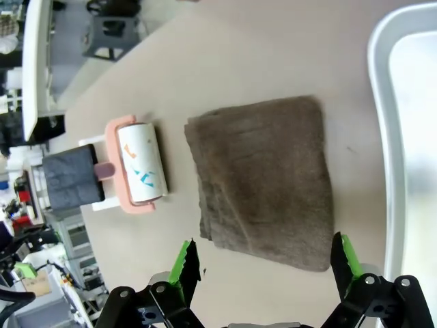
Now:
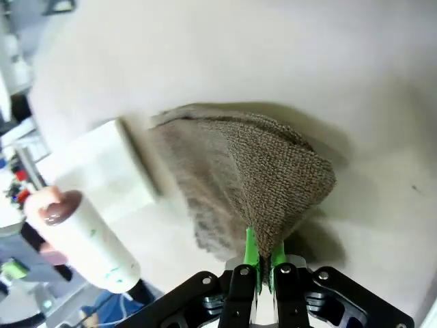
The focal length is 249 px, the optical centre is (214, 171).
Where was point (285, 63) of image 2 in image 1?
[267, 78]
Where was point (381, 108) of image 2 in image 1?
[319, 97]
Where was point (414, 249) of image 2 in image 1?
[362, 202]
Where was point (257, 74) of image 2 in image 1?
[252, 85]
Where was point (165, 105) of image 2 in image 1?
[192, 110]
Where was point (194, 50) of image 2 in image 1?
[217, 73]
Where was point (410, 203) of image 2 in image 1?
[348, 160]
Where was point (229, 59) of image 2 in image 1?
[237, 78]
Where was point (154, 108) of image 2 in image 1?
[183, 113]
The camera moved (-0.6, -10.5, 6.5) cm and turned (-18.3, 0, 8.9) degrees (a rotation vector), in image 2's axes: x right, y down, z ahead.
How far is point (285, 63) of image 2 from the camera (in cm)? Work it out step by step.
Match in image 1: (267, 78)
Lens distortion: too large to triangulate
Depth ≈ 11.9 cm
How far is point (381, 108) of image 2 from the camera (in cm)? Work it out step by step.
Match in image 1: (319, 97)
Lens distortion: too large to triangulate
Depth ≈ 10.0 cm
